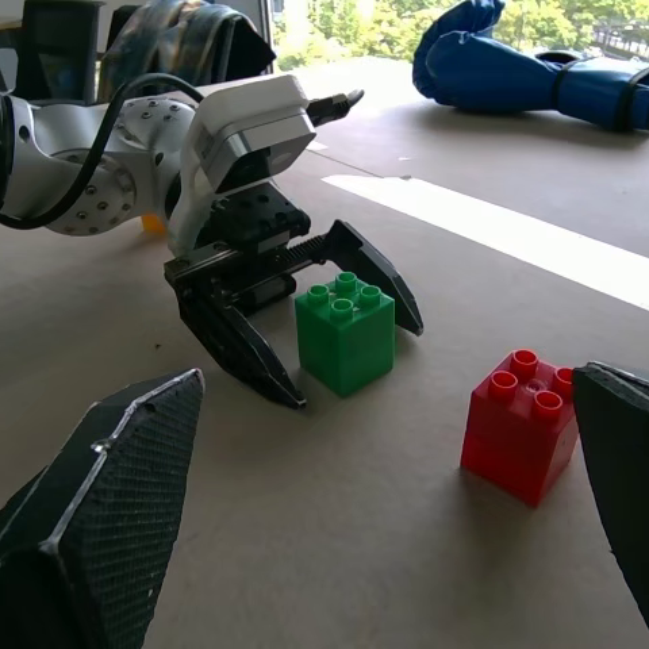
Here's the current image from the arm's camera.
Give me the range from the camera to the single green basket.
The camera can't see the single green basket from here.
So how far away from us is the red cube in this picture?
about 17.6 cm
What width must the gripper clear to close on the green cube?
about 4.3 cm
